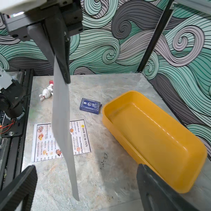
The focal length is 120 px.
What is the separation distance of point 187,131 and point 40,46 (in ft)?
1.940

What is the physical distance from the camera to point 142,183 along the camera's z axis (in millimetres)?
85

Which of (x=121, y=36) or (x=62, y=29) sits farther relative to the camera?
(x=121, y=36)

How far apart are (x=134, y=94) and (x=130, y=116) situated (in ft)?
0.359

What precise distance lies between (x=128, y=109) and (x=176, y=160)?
0.265 m

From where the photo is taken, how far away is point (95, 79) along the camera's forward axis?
28.57 inches

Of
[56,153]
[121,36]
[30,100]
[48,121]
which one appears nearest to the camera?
[56,153]

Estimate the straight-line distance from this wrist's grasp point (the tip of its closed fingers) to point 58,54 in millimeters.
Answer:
142

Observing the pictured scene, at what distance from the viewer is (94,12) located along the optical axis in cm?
56.4

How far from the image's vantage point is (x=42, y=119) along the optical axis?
46.9 centimetres

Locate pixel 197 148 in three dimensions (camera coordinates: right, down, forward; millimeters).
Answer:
(331, 149, 503)

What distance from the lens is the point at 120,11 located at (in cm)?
60.5

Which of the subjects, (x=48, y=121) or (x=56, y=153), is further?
(x=48, y=121)

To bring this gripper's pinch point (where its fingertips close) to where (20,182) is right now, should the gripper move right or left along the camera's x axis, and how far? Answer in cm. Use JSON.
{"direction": "left", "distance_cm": 4.1}

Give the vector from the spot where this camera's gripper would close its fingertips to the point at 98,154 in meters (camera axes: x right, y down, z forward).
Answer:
(-0.012, 0.119, 0.350)

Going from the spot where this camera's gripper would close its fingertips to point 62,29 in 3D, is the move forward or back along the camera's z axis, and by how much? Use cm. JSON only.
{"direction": "forward", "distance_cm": 5.8}

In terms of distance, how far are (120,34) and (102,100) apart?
1.215 feet

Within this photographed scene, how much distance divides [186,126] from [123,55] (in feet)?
1.654

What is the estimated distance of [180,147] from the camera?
563 mm

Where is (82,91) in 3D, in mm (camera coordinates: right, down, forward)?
(-128, -71, 628)

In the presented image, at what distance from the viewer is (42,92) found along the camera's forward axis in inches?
20.41

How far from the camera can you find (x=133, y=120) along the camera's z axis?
59.9cm

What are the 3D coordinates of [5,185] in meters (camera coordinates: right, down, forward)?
(-0.290, 0.219, 0.300)

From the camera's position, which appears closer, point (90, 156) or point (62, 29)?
point (62, 29)

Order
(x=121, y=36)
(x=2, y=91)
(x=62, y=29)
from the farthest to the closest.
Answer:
(x=121, y=36) > (x=2, y=91) > (x=62, y=29)

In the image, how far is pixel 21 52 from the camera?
56.3 centimetres

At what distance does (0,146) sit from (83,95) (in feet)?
1.318
